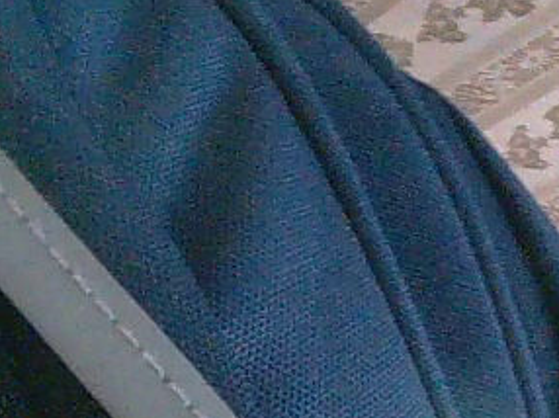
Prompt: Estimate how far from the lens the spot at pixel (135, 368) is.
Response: Maybe 7.2 centimetres.

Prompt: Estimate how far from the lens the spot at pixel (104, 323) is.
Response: Maybe 7.3 centimetres.

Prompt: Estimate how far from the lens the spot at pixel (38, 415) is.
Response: Maybe 8.9 centimetres.

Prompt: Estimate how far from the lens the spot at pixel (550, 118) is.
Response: Maybe 69.0 centimetres.

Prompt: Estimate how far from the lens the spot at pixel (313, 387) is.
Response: Maybe 9.4 centimetres.

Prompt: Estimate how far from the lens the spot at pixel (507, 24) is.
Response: Maybe 67.0 centimetres.

